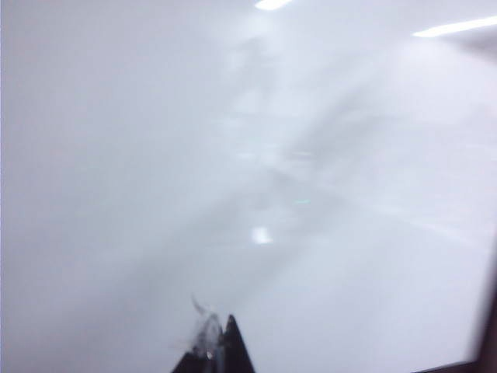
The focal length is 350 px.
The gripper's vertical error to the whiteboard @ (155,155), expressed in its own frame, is 10cm down.
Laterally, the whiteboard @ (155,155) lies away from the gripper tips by 12cm to the left.
